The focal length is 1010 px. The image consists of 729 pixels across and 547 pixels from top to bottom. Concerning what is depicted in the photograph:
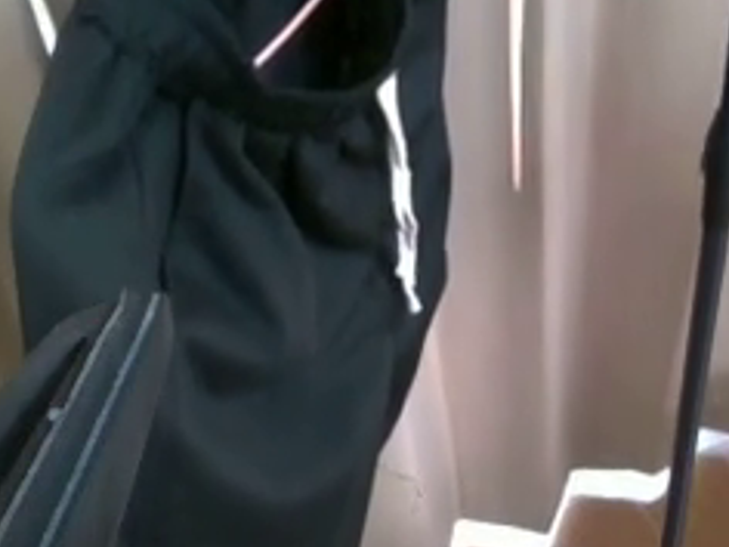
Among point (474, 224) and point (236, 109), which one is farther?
point (474, 224)

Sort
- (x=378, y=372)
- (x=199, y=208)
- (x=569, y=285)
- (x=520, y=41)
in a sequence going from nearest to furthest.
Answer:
(x=199, y=208) < (x=378, y=372) < (x=520, y=41) < (x=569, y=285)

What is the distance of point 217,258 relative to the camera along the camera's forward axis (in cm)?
50.5

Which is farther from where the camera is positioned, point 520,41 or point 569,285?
point 569,285

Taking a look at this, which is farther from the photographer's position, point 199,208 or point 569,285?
point 569,285

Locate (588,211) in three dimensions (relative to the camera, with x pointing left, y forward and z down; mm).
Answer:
(-244, 1102, -68)

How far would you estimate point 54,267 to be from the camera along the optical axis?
420 millimetres

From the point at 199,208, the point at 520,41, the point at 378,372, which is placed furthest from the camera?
the point at 520,41

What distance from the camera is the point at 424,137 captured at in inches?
28.27

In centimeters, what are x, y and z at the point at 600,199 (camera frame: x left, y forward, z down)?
(-26.3, 112.8, -8.3)

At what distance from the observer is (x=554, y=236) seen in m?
1.066

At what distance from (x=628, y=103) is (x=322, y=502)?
628 mm

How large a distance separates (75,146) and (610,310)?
0.927 m

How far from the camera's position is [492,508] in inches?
54.94

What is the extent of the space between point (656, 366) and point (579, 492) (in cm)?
27.8

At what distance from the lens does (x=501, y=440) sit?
1293 millimetres

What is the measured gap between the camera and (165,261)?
485 millimetres

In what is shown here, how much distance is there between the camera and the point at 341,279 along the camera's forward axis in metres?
0.598

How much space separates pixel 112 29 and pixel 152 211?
3.12 inches

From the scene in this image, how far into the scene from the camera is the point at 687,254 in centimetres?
120.5

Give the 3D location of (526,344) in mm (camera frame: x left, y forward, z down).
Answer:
(-188, 1169, 81)

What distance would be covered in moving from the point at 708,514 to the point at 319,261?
1.086 meters

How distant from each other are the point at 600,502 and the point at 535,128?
0.731 m
